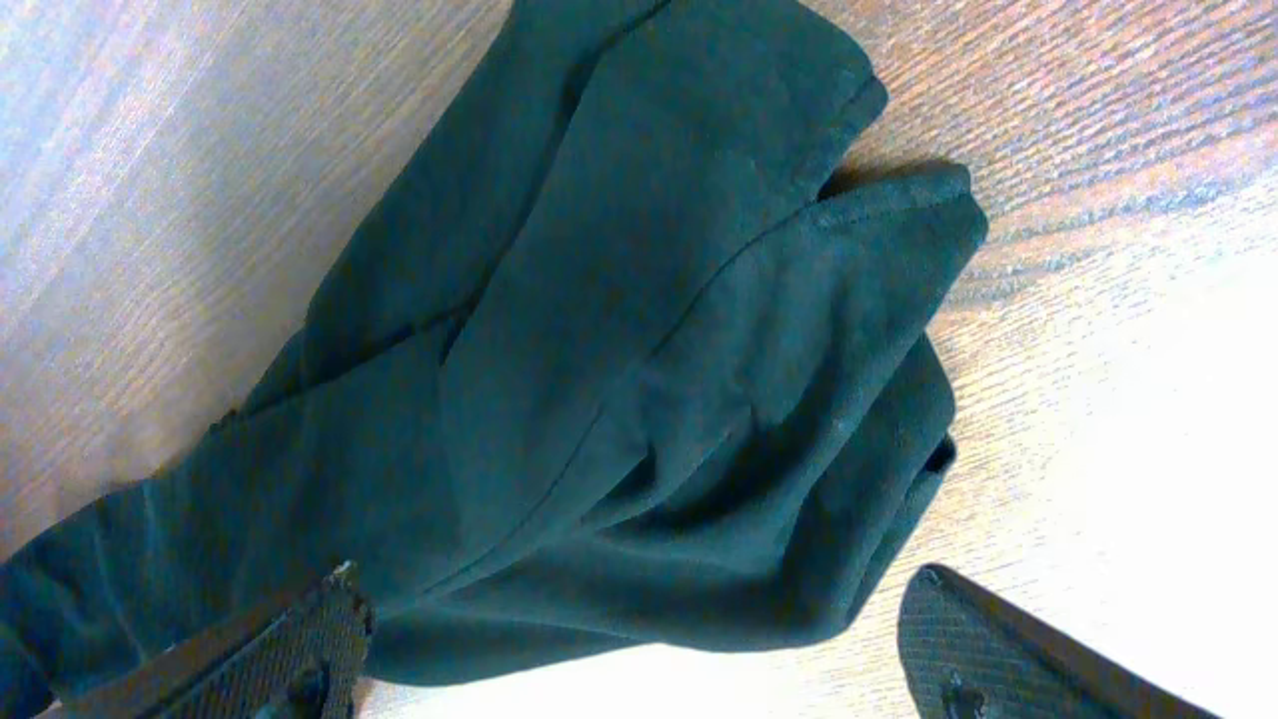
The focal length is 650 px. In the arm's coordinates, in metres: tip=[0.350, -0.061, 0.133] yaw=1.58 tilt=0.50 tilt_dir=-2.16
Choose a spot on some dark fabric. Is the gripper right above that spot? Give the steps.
Dark fabric: at (596, 412)
Going straight down, the gripper lands at: (795, 413)
Error right in the picture ≈ -0.065 m
Error up in the picture ≈ -0.003 m
Picture right, in the arm's axes = (cos(yaw), sin(yaw)) = (cos(1.58), sin(1.58)) = (-0.009, 1.000)
Picture up, in the arm's axes = (-sin(yaw), cos(yaw)) = (-1.000, -0.009)
Move = error right * picture right + error up * picture up = -0.065 * (-0.009, 1.000) + (-0.003) * (-1.000, -0.009) = (0.004, -0.065) m
New position = tip + move = (0.350, -0.061) + (0.004, -0.065) = (0.354, -0.126) m
Distance to move = sqrt(0.004^2 + (-0.065)^2) = 0.065 m
Lined up (within 0.02 m)? 0.065 >= 0.02, so no
